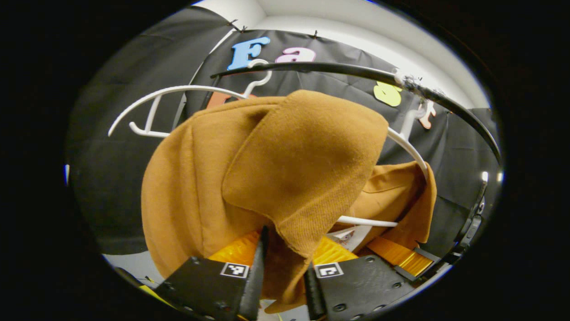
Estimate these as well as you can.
Which is nearest the camera out of the spot at pixel (198, 140) and the spot at pixel (236, 89)? Return JSON. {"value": "spot at pixel (198, 140)"}
Which is nearest the camera out of the spot at pixel (352, 231) and the spot at pixel (263, 173)? Return JSON. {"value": "spot at pixel (263, 173)"}
Which is nearest the camera out of the spot at pixel (379, 77) and the spot at pixel (179, 141)? Return JSON. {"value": "spot at pixel (179, 141)"}
Quick one: depth of the spot at pixel (292, 139)? In cm, please. Return JSON. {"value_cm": 7.1}
